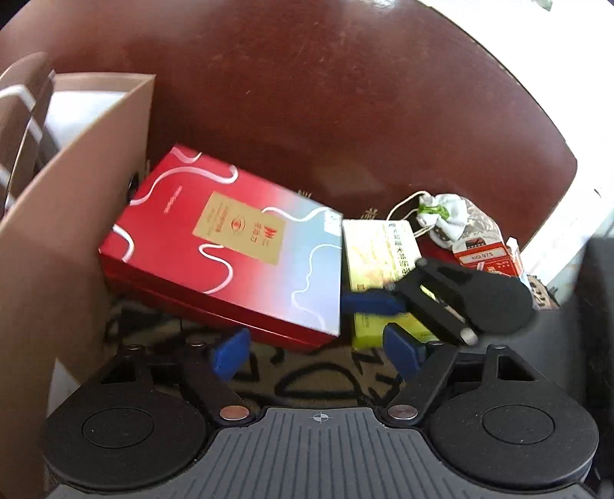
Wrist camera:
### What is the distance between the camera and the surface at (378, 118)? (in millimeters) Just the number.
218

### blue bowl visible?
nope

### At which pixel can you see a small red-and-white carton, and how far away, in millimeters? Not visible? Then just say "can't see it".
(486, 255), 239 millimeters

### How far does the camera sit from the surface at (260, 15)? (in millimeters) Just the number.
144

